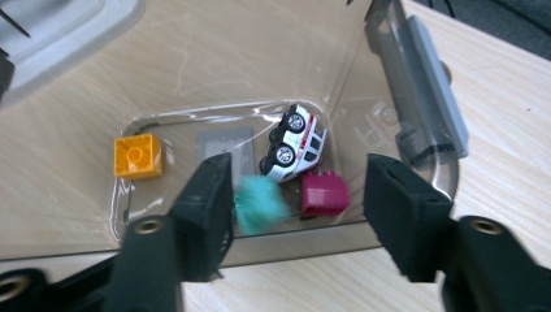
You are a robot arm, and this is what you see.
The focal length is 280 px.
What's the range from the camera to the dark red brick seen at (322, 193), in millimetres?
Its depth is about 203 mm.
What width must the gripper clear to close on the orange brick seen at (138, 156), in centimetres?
Roughly 3.6 cm.
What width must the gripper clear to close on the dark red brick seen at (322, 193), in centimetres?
Probably around 3.4 cm.
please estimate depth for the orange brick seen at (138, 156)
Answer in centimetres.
About 23.4 cm.
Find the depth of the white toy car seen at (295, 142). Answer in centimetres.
Roughly 21.2 cm.
